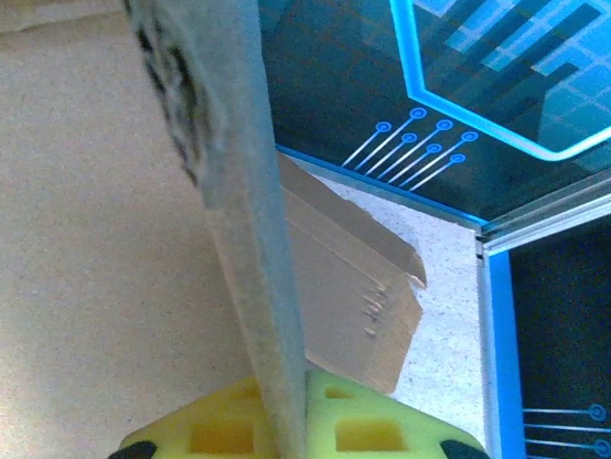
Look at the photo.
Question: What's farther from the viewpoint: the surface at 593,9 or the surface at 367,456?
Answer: The surface at 593,9

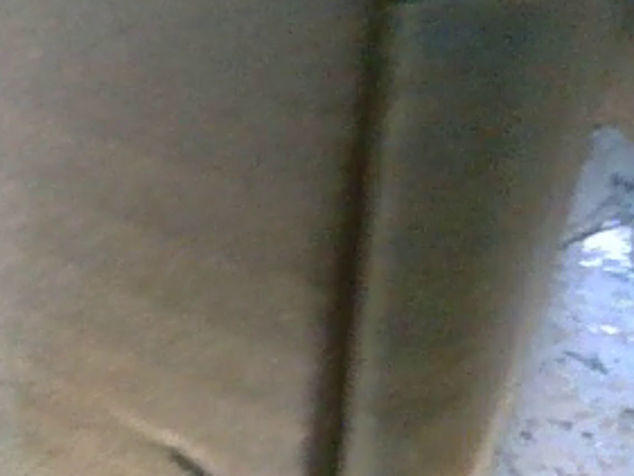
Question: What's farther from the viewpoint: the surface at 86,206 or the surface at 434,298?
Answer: The surface at 86,206

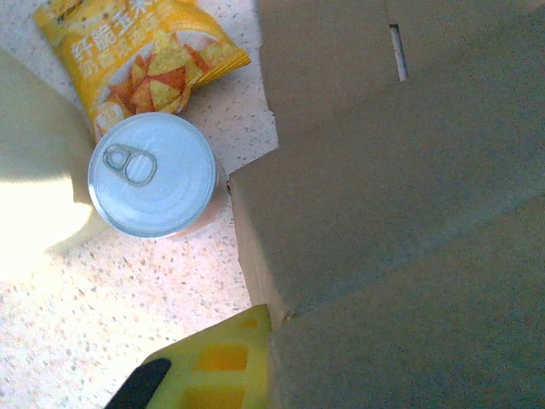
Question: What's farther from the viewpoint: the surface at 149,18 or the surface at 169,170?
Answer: The surface at 149,18

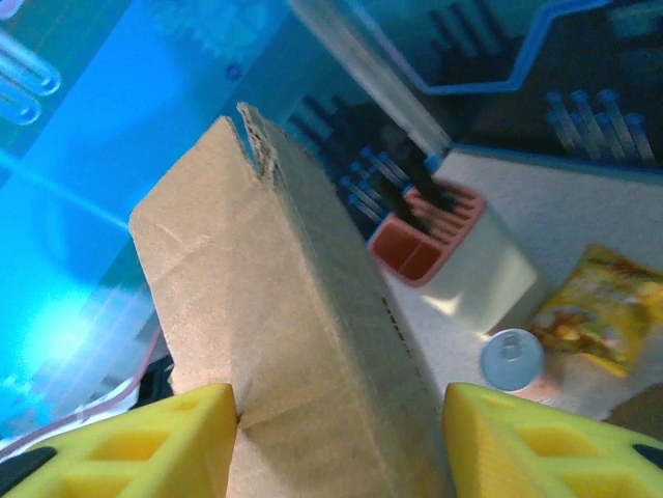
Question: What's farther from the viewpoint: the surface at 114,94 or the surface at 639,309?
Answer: The surface at 114,94

